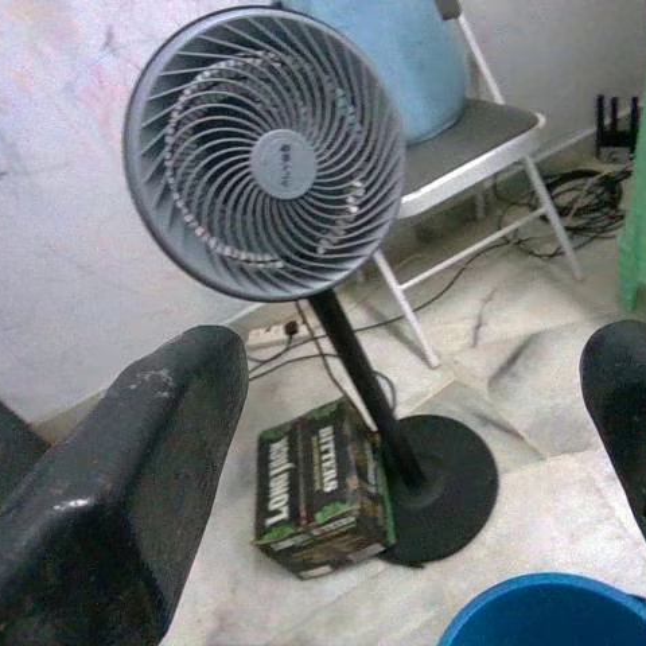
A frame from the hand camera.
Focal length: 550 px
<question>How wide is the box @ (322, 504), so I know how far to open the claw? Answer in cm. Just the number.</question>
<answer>21.8</answer>
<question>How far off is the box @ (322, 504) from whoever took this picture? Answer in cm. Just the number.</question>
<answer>84.2</answer>
